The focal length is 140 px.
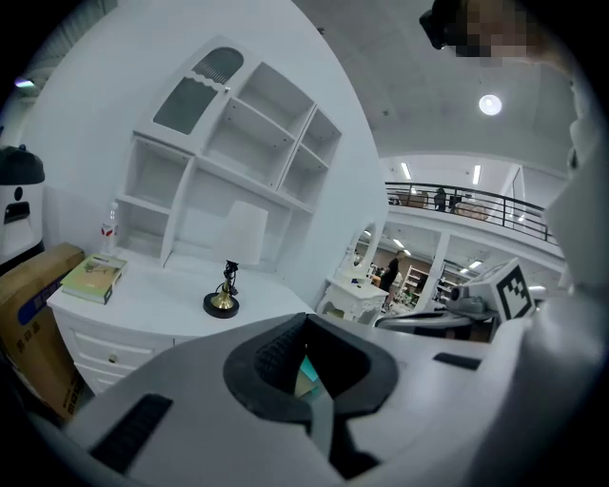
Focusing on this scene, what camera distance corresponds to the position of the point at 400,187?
4214 millimetres

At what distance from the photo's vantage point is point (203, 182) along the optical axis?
2.266 ft

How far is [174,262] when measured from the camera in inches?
22.96

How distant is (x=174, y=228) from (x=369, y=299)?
1.75 metres

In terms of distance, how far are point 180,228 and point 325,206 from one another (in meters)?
1.11

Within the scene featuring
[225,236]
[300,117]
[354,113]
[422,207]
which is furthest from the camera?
[422,207]

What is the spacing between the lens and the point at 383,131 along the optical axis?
383.6 centimetres

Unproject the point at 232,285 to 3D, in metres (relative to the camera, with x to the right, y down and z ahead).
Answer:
(-0.259, 0.155, 0.475)

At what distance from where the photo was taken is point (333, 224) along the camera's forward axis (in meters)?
1.40

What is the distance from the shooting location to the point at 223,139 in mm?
676

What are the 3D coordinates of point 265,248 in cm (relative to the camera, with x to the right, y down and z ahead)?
(-28.9, 4.4, 105.1)

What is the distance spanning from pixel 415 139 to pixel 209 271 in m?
5.81

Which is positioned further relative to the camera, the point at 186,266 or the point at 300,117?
the point at 300,117

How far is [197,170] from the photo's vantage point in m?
0.65

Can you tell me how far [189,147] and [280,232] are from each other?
784 mm

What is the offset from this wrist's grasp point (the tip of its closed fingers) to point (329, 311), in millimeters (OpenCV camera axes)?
(290, 764, 1486)

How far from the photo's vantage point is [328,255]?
4.878 feet

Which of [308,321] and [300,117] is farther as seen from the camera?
[300,117]

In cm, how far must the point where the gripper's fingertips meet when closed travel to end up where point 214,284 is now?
65.9

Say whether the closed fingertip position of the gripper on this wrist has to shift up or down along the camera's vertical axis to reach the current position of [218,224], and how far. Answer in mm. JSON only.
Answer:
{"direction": "up", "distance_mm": 170}

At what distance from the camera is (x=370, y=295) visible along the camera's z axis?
4.848 ft

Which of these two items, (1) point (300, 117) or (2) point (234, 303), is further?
(1) point (300, 117)

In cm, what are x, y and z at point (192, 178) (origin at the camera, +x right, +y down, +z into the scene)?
(-59.8, -34.5, 61.5)

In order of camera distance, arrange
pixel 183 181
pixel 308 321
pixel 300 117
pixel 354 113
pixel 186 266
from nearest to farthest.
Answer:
1. pixel 308 321
2. pixel 183 181
3. pixel 186 266
4. pixel 300 117
5. pixel 354 113

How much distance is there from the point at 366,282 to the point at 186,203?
7.452ft

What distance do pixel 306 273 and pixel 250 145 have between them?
1.14 metres

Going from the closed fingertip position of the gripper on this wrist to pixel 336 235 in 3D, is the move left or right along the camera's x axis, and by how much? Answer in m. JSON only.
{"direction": "right", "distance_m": 0.324}
